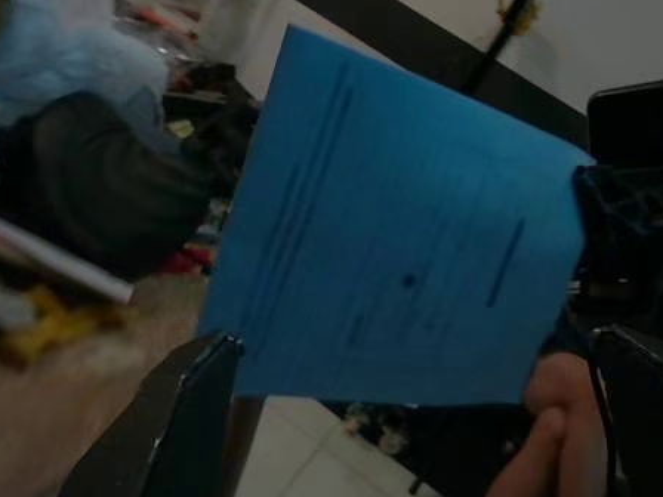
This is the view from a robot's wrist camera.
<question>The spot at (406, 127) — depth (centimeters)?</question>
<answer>Its depth is about 19 cm.</answer>
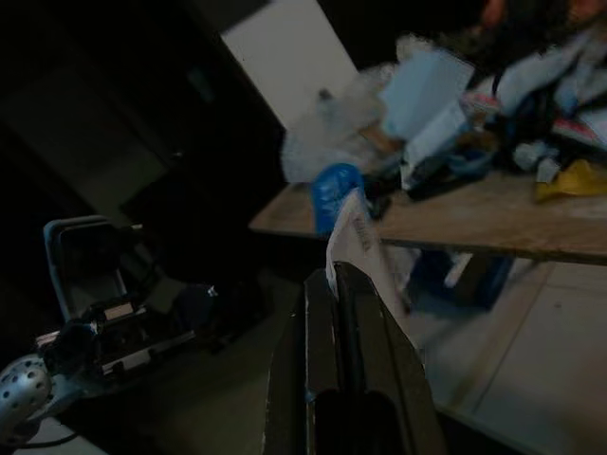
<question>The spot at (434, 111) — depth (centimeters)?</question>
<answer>Its depth is about 46 cm.</answer>
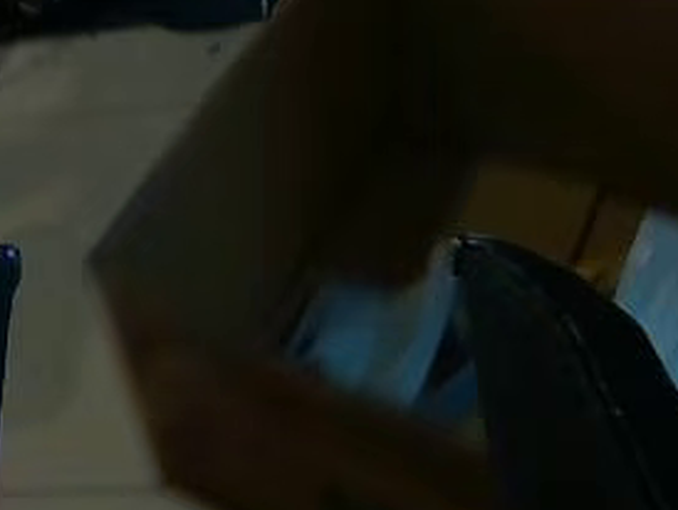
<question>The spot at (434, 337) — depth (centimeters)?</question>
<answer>Its depth is about 56 cm.</answer>
